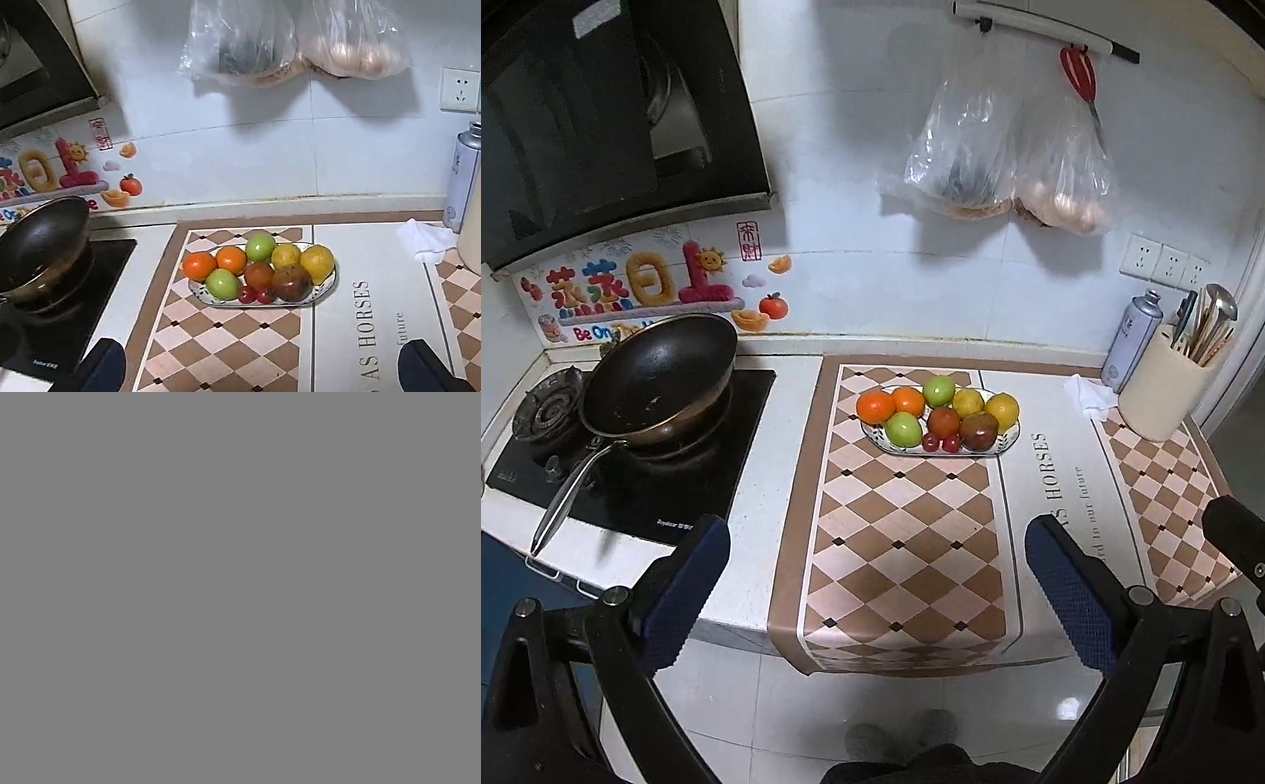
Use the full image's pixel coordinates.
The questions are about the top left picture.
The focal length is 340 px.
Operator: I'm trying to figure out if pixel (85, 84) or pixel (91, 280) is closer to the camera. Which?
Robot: Pixel (85, 84).
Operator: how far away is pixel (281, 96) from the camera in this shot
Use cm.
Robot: About 64cm.
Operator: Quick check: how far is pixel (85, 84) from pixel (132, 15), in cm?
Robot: About 16cm.
